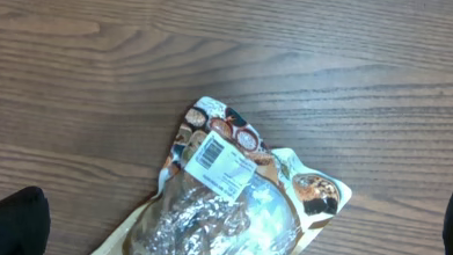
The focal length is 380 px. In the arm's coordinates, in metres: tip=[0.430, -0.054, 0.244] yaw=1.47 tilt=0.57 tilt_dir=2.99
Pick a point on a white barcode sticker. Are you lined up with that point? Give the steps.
White barcode sticker: pixel (220, 167)
Spot straight below the gripper: (232, 146)
Offset right in the image ≈ -0.009 m
Offset up in the image ≈ -0.017 m
Image right, in the arm's axes = (cos(yaw), sin(yaw)) = (cos(1.47), sin(1.47)) = (0.101, 0.995)
Image up, in the arm's axes = (-sin(yaw), cos(yaw)) = (-0.995, 0.101)
Move = offset right × image right + offset up × image up = -0.009 × (0.101, 0.995) + (-0.017) × (-0.995, 0.101) = (0.016, -0.011) m
Goal = tip + move = (0.430, -0.054) + (0.016, -0.011) = (0.446, -0.065) m
Distance to move = √(0.016² + (-0.011)²) = 0.019 m
Lined up (within 0.02 m)? 0.019 < 0.02, so yes
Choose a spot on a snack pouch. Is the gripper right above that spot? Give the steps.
Snack pouch: pixel (241, 208)
Spot straight below the gripper: (232, 146)
Offset right in the image ≈ 0.008 m
Offset up in the image ≈ -0.048 m
Image right, in the arm's axes = (cos(yaw), sin(yaw)) = (cos(1.47), sin(1.47)) = (0.101, 0.995)
Image up, in the arm's axes = (-sin(yaw), cos(yaw)) = (-0.995, 0.101)
Move = offset right × image right + offset up × image up = 0.008 × (0.101, 0.995) + (-0.048) × (-0.995, 0.101) = (0.049, 0.003) m
Goal = tip + move = (0.430, -0.054) + (0.049, 0.003) = (0.479, -0.051) m
Distance to move = √(0.049² + 0.003²) = 0.049 m
Lined up (within 0.02 m)? 0.049 ≥ 0.02, so no
